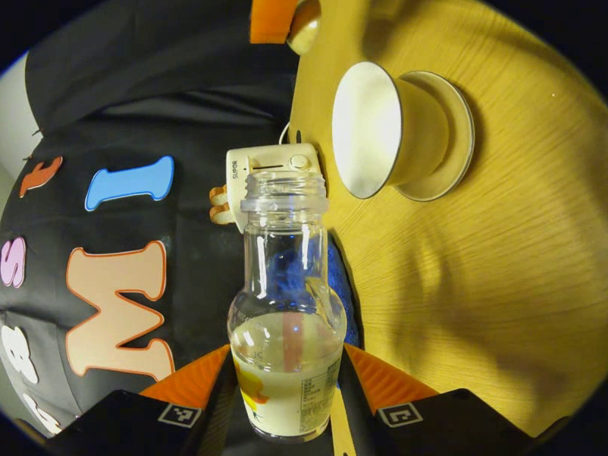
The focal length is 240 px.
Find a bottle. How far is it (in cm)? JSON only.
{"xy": [287, 319], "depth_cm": 10.0}
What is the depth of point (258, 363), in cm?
9.7
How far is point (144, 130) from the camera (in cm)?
57.7
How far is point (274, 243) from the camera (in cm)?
9.7
